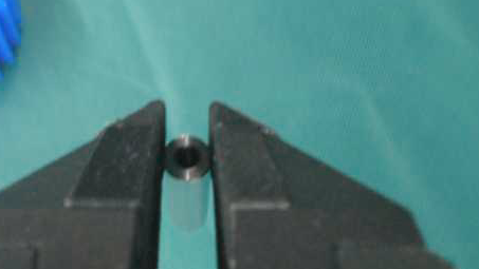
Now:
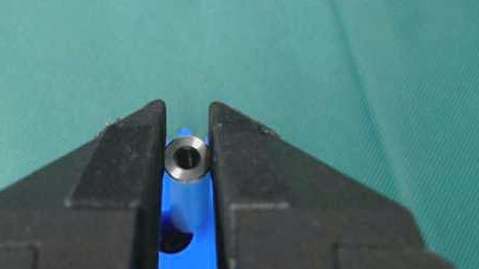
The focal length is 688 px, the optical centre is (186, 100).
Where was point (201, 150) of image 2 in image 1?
moved
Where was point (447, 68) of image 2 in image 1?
out of view
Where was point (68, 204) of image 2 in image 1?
on the gripper
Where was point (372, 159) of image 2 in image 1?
out of view
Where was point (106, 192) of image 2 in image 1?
on the gripper
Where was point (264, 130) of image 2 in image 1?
on the gripper
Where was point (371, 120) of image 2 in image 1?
out of view
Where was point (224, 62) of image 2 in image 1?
out of view
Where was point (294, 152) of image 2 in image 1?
on the gripper
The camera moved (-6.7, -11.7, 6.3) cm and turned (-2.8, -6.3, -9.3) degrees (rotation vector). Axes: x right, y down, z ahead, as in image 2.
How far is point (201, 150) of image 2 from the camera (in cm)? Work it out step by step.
In image 1: it moved, so can't triangulate
Depth by eye ≈ 14.8 cm
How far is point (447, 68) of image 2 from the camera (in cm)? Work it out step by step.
In image 1: out of view, so can't triangulate
Depth by eye ≈ 27.6 cm
